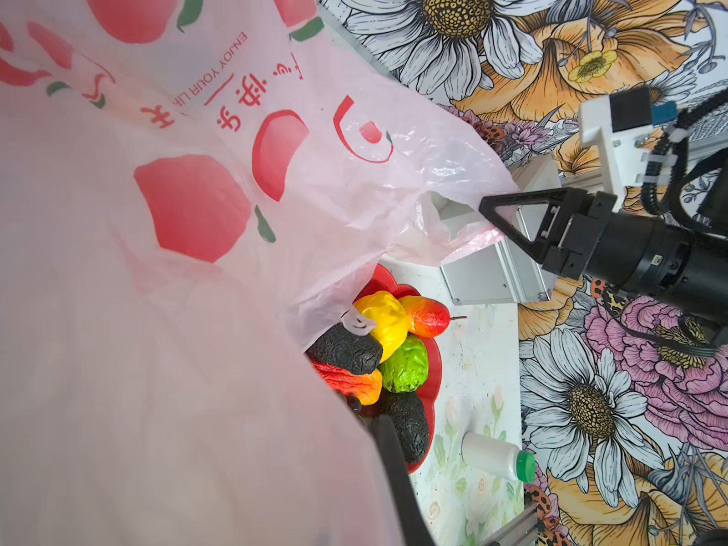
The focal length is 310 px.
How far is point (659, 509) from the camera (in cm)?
59.6
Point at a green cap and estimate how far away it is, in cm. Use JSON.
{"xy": [524, 457], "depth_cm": 47.9}
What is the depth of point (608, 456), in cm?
66.3
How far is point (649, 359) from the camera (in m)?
0.65
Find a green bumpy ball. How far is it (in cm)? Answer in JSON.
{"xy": [403, 368], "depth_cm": 36.7}
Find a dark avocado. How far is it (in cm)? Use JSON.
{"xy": [342, 349], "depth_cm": 29.4}
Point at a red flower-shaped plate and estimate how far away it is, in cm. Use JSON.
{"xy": [382, 281], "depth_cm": 39.0}
